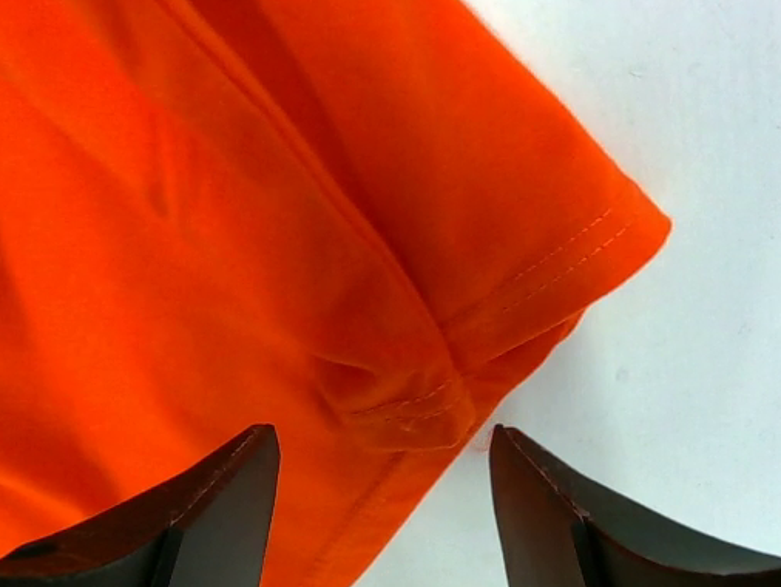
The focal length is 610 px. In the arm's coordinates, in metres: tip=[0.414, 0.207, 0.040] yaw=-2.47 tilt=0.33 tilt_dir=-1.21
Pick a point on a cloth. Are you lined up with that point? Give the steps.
Cloth: pixel (198, 213)
Where the gripper would land: (374, 398)
Gap right in the image ≈ -0.041 m
Gap up in the image ≈ 0.049 m
Image right, in the arm's axes = (cos(yaw), sin(yaw)) = (cos(-2.47), sin(-2.47)) = (-0.783, -0.622)
Image up, in the arm's axes = (-sin(yaw), cos(yaw)) = (0.622, -0.783)
Move = gap right × image right + gap up × image up = -0.041 × (-0.783, -0.622) + 0.049 × (0.622, -0.783) = (0.063, -0.013) m
New position = tip + move = (0.414, 0.207) + (0.063, -0.013) = (0.477, 0.194) m
Distance to move = √(0.063² + (-0.013)²) = 0.064 m
Lined up (within 0.02 m)? 0.064 ≥ 0.02, so no
